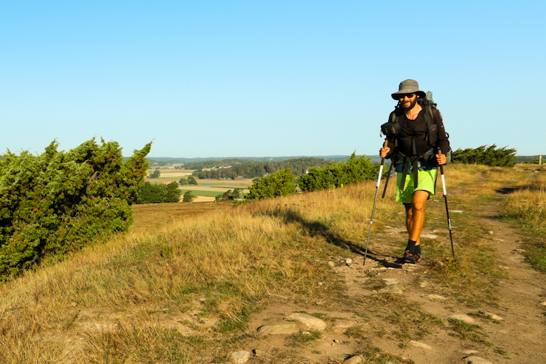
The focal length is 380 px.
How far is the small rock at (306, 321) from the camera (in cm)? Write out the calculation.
Edge pixels: (288, 315), (325, 328)
Physical size ≈ 35.2 cm
Apparent size = √((325 − 288)² + (328 − 315)²) = 39 px
Distance from the camera = focal length × physical size / apparent size = 380 × 35.2 / 39 = 343.0 cm
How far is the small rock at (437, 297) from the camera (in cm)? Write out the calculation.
Edge pixels: (426, 297), (445, 297)
Physical size ≈ 20.8 cm
Apparent size = 445 − 426 = 19 px
Distance from the camera = focal length × physical size / apparent size = 380 × 20.8 / 19 = 416.0 cm
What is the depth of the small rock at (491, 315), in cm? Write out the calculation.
Edge pixels: (479, 311), (503, 320)
Physical size ≈ 24.5 cm
Apparent size = √((503 − 479)² + (320 − 311)²) = 26 px
Distance from the camera = focal length × physical size / apparent size = 380 × 24.5 / 26 = 358.1 cm
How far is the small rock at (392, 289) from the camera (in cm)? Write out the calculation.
Edge pixels: (377, 290), (403, 291)
Physical size ≈ 29.2 cm
Apparent size = √((403 − 377)² + (291 − 290)²) = 26 px
Distance from the camera = focal length × physical size / apparent size = 380 × 29.2 / 26 = 426.8 cm
